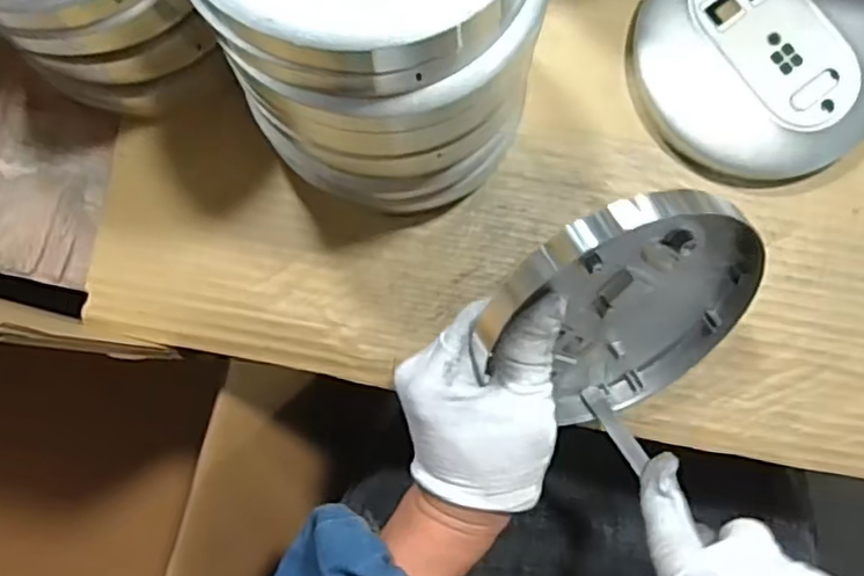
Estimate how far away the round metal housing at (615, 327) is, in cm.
33.4
